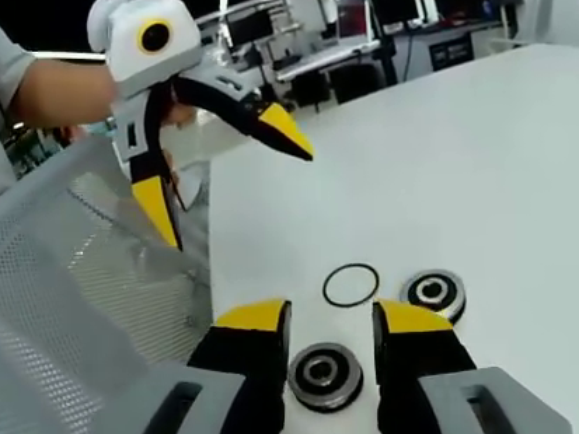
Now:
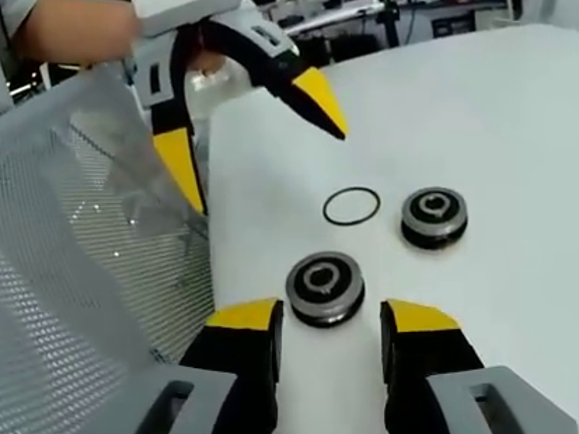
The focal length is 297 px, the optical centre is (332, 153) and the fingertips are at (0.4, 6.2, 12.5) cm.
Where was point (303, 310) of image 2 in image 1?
[306, 400]
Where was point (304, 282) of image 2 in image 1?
[305, 375]
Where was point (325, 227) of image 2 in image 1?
[326, 309]
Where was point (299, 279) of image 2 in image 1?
[299, 372]
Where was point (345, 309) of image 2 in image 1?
[345, 397]
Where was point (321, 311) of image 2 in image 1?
[323, 402]
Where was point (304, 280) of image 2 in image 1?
[305, 373]
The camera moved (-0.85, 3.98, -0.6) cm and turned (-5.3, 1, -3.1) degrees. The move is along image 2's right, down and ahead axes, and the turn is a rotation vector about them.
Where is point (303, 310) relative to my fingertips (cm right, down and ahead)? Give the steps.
Match in image 1: (306, 400)
Lens distortion: too large to triangulate
Depth: about 13.4 cm
Right of the camera: about -1.4 cm
Down from the camera: about 7.9 cm
From the fingertips = (right, down, depth) - fingertips = (-1.4, 7.9, 13.4) - (0.4, 6.2, 12.5) = (-1.8, 1.7, 0.9) cm
Would closing now pinch that exact spot? maybe
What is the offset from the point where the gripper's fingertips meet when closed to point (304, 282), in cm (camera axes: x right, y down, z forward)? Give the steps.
Match in image 1: (305, 375)
Lens distortion: too large to triangulate
Depth: about 14.7 cm
Right of the camera: about -1.5 cm
Down from the camera: about 6.8 cm
From the fingertips = (right, down, depth) - fingertips = (-1.5, 6.8, 14.7) - (0.4, 6.2, 12.5) = (-1.9, 0.6, 2.2) cm
Would closing now pinch that exact spot? no
